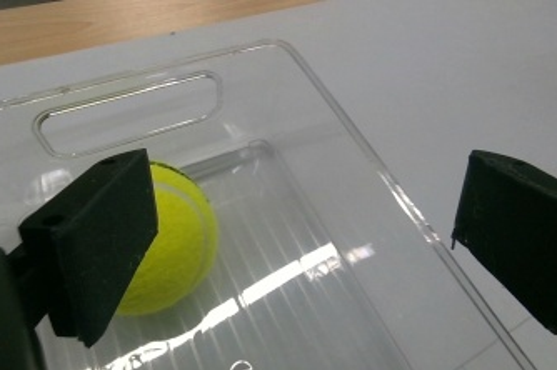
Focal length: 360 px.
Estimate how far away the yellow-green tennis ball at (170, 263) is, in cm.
14.9
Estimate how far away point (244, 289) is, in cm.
18.7
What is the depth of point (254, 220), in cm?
20.8
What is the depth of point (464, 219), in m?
0.10
